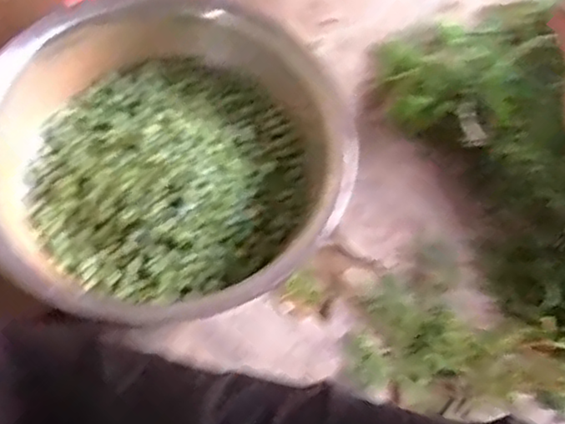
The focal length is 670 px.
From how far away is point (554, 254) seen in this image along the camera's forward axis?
88.2 cm

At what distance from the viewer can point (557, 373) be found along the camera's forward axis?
0.821m

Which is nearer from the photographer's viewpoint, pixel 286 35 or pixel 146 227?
pixel 146 227

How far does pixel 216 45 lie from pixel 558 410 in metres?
0.617

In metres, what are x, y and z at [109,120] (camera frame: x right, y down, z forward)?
(-0.236, -0.125, 0.896)

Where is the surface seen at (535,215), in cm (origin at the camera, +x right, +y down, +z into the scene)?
(32.7, 0.4, 90.3)

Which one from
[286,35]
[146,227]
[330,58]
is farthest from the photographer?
[330,58]

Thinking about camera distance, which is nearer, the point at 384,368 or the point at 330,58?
the point at 384,368

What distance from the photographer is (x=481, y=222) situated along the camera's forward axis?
3.036 ft

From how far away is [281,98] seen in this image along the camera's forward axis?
906mm

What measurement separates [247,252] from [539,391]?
37.9 cm

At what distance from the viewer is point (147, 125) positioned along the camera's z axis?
0.884 metres

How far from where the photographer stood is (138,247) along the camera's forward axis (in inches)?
31.96

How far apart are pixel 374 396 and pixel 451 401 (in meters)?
0.091

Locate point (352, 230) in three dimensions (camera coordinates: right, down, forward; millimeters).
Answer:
(96, 26, 936)

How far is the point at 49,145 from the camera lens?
0.892 metres

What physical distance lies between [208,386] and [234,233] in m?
0.300

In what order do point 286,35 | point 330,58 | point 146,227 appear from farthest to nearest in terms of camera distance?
point 330,58
point 286,35
point 146,227

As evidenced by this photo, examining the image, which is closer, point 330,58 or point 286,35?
point 286,35

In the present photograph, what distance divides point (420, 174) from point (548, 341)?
26.9 cm

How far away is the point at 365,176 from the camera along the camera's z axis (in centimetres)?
95.2

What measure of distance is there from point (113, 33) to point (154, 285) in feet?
1.253

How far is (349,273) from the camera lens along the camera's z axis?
2.983 ft
